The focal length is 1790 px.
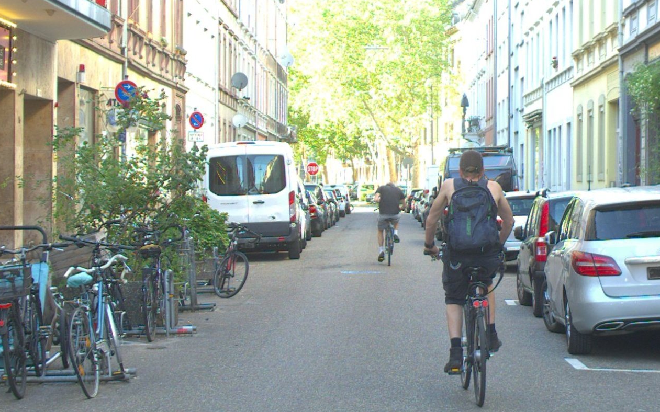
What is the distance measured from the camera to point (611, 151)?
4776 centimetres

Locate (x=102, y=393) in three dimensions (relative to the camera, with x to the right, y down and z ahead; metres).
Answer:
(-1.67, 1.38, 13.25)

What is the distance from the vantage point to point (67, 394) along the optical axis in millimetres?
13542

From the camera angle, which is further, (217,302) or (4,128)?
(4,128)

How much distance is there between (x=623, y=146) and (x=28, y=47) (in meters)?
19.5

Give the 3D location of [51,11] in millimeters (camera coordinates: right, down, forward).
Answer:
(-4320, -3000, 28021)

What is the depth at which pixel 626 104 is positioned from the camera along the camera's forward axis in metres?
44.5

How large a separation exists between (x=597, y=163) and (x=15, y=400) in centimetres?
3891

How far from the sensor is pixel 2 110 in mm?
27932

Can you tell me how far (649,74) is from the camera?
36927 mm

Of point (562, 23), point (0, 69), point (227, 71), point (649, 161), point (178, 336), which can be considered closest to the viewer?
point (178, 336)

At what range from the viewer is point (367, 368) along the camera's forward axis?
1489 cm

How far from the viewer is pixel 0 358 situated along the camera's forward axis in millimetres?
14124

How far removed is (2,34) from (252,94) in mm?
47888

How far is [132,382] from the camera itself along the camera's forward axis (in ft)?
45.3

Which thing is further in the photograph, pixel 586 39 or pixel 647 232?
pixel 586 39

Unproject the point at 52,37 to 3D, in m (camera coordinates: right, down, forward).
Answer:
(-4.85, -2.93, 31.53)

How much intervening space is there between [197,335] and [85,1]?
10.8 m

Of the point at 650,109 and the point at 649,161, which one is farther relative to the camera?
the point at 649,161

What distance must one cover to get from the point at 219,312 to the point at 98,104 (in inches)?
726

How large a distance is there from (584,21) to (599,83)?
4381 mm

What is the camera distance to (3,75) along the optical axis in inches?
1090

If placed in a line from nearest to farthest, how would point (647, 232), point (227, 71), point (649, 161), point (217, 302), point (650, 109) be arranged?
point (647, 232) < point (217, 302) < point (650, 109) < point (649, 161) < point (227, 71)
